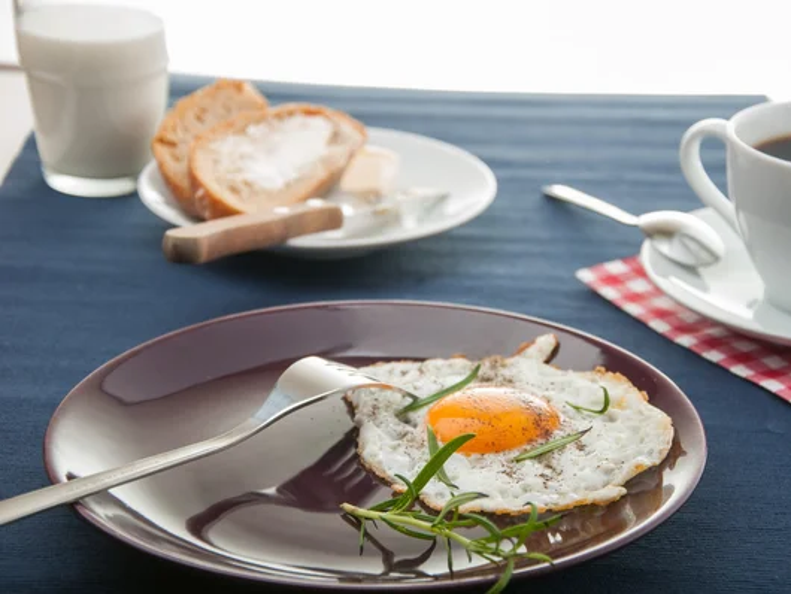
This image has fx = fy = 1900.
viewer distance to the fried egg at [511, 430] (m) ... 0.73
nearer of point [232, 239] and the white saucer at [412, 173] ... point [232, 239]
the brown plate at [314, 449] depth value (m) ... 0.73
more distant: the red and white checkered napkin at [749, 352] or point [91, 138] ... point [91, 138]
